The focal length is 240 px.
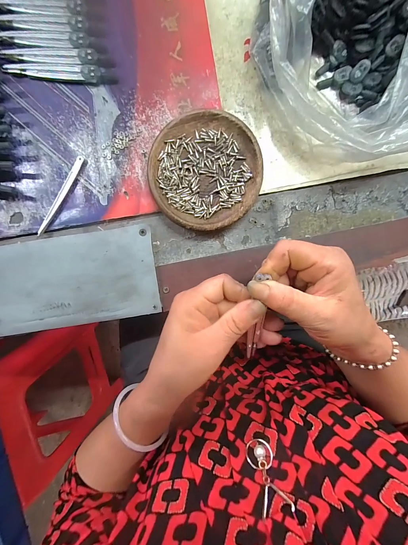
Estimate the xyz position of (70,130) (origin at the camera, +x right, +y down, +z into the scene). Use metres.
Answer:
(-0.138, -0.146, 0.250)

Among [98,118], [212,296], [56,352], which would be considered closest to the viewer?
[212,296]

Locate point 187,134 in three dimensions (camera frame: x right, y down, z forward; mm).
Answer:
(-17, -141, 247)

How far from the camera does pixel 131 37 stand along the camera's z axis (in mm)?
245

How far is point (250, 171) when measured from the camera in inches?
9.77

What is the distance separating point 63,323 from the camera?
0.25 m

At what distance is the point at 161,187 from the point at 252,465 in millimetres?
265

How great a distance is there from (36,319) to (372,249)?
37.7cm

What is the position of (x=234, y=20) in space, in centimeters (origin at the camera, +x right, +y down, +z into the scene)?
(3.1, -25.7, 24.8)

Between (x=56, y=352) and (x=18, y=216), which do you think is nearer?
(x=18, y=216)

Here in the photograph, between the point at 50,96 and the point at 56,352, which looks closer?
the point at 50,96

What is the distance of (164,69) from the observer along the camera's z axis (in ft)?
0.81

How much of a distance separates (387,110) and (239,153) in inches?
5.54

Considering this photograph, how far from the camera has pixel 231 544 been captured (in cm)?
16.4

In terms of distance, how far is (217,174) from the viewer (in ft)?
0.83

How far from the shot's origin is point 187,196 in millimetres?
251

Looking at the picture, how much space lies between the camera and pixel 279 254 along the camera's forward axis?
19.1 cm

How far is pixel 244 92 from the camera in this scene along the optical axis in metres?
0.25

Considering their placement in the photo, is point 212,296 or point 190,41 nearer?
point 212,296

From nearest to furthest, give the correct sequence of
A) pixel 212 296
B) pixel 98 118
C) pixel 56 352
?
pixel 212 296 → pixel 98 118 → pixel 56 352

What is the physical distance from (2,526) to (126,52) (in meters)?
0.71

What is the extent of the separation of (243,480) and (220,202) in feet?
0.81

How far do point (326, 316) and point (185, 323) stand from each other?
0.11m
